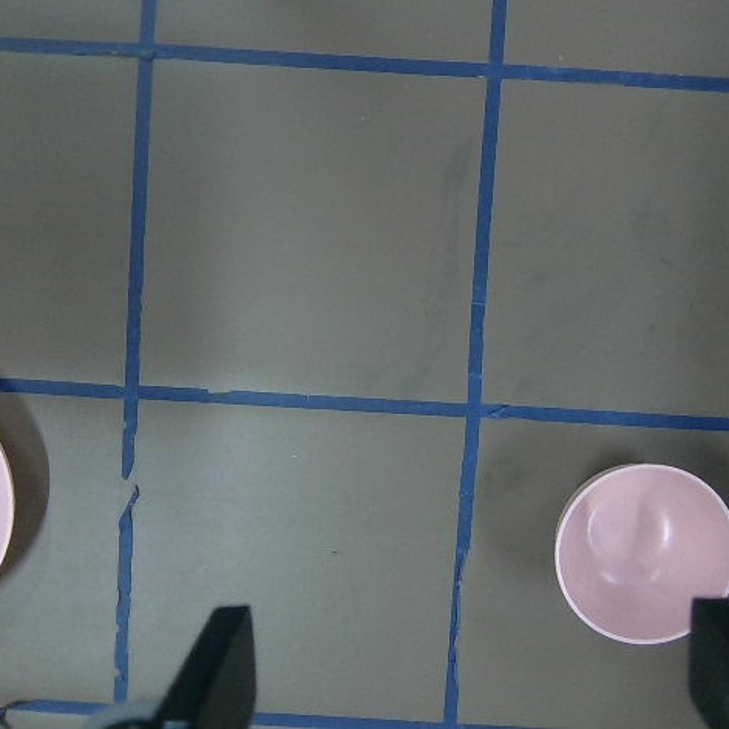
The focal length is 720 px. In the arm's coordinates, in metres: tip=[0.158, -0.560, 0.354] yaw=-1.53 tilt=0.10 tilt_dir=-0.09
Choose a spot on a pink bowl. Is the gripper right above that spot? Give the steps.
Pink bowl: at (646, 536)
Spot straight below the gripper: (429, 439)
Gap right in the picture ≈ 0.155 m
Gap up in the picture ≈ -0.073 m
Picture right, in the arm's axes = (cos(yaw), sin(yaw)) = (cos(-1.53), sin(-1.53)) = (0.041, -0.999)
Picture up, in the arm's axes = (-sin(yaw), cos(yaw)) = (0.999, 0.041)
Move = gap right · picture right + gap up · picture up = 0.155 · (0.041, -0.999) + (-0.073) · (0.999, 0.041) = (-0.067, -0.158) m
Goal = tip + move = (0.158, -0.560) + (-0.067, -0.158) = (0.091, -0.718) m
Distance to move = √((-0.067)² + (-0.158)²) = 0.172 m
Lined up (within 0.02 m)? 0.172 ≥ 0.02, so no
